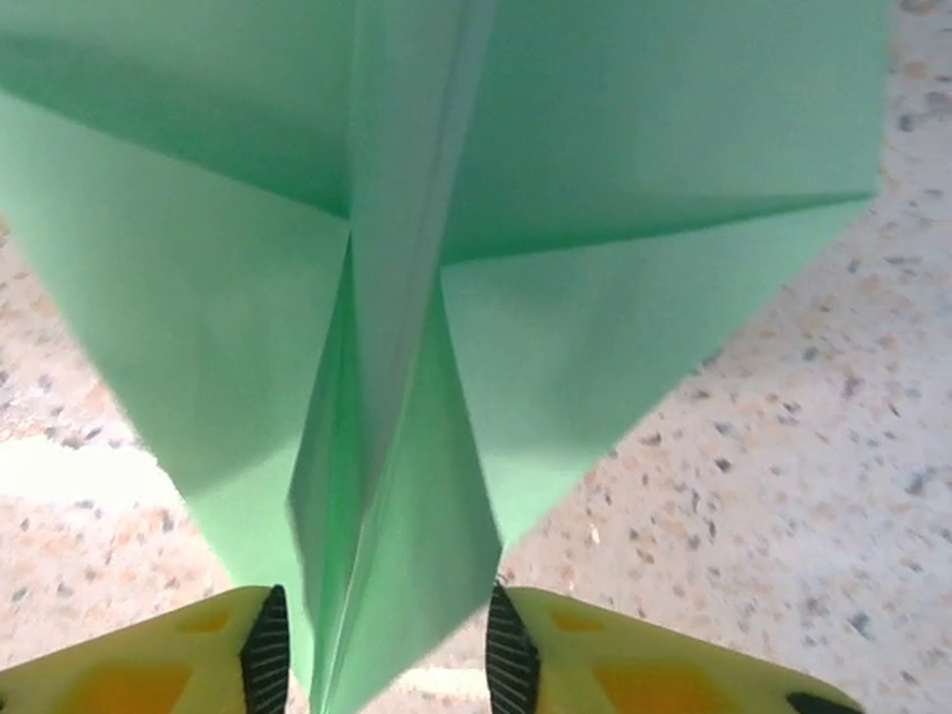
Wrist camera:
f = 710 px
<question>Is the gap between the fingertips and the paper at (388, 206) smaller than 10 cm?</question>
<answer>Yes.</answer>
